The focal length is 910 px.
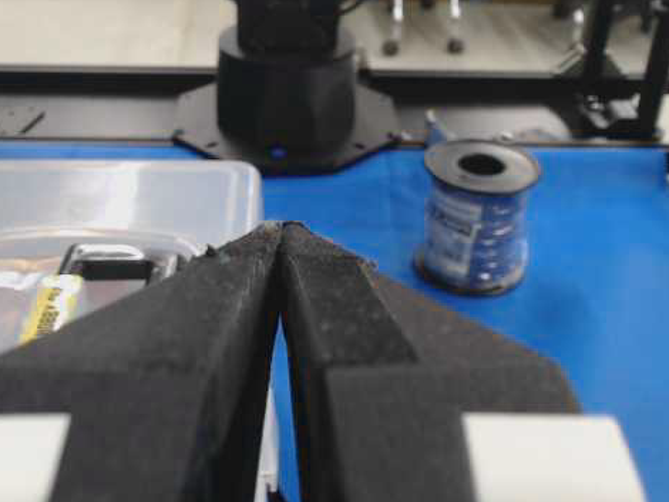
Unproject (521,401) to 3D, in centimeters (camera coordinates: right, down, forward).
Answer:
(1.2, 1.0, 6.1)

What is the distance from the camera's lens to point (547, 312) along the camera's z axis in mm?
125

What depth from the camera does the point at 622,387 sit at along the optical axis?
0.104 meters

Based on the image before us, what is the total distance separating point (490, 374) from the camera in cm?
6.4

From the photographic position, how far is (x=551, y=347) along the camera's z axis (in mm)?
124

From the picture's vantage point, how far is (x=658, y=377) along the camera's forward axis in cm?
9.5

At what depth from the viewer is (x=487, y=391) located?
62 mm

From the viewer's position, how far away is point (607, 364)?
0.353ft

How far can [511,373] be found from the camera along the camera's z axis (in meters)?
0.064

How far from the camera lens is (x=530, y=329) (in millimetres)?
132
